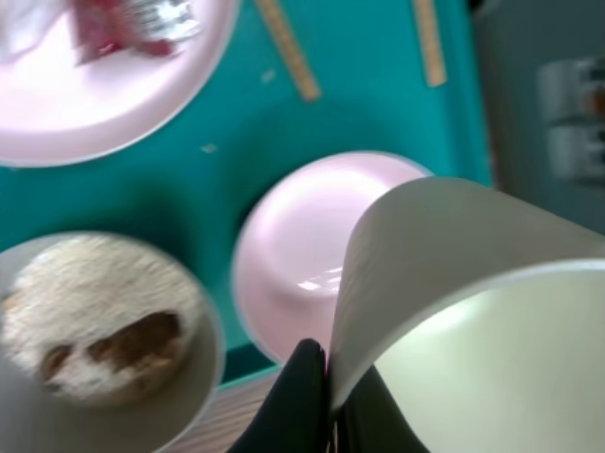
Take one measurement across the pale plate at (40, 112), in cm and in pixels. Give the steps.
True span ≈ 6.5 cm
Edge pixels: (56, 24), (105, 153)
Span in the image = √((105 − 56)² + (153 − 24)²) = 138 px
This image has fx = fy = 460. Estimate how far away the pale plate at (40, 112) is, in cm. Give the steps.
Distance from the camera = focal length × true span ÷ span in the image = 460 × 6.5 ÷ 138 = 21.7 cm
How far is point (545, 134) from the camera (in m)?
0.24
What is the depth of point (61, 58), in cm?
21.7
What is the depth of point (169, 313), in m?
0.24
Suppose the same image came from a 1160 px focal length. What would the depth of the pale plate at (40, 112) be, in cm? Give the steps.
Distance from the camera = focal length × true span ÷ span in the image = 1160 × 6.5 ÷ 138 = 54.6 cm
